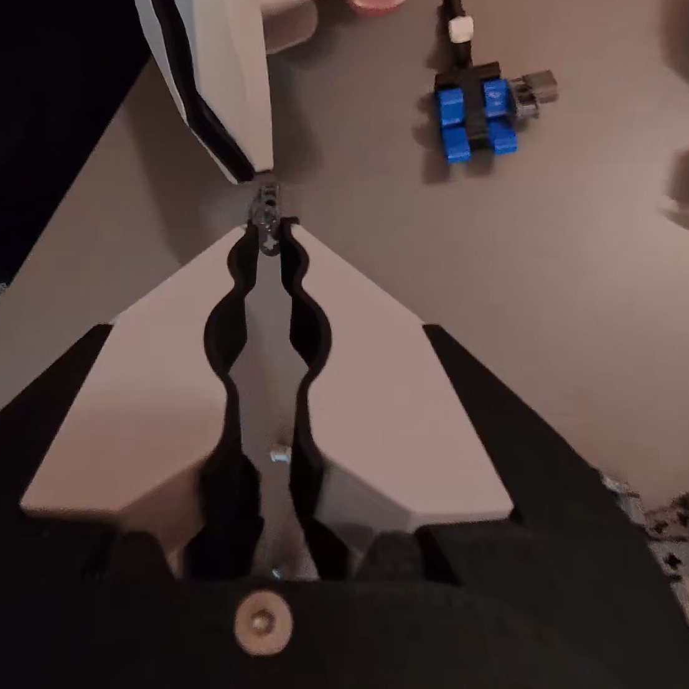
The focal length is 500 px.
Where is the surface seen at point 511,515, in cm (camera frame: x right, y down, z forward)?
(2.0, 2.1, 7.1)

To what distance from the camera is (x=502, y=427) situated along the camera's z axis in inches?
3.22

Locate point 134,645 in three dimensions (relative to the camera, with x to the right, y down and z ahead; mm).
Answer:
(-21, 28, 50)

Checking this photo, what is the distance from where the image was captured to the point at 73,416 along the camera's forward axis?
0.072 metres

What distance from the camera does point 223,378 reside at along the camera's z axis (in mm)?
110

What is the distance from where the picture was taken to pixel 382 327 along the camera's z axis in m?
0.096

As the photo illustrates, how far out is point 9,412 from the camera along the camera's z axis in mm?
71

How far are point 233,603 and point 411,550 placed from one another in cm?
2.2

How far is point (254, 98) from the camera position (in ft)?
0.399

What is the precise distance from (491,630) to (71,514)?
0.049 m

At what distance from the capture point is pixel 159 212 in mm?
227

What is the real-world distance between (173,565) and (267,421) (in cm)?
16.3

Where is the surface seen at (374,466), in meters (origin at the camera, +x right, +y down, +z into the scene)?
(0.003, 0.016, 0.073)

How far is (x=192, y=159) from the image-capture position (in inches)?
8.87

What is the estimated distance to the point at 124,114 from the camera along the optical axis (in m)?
0.229
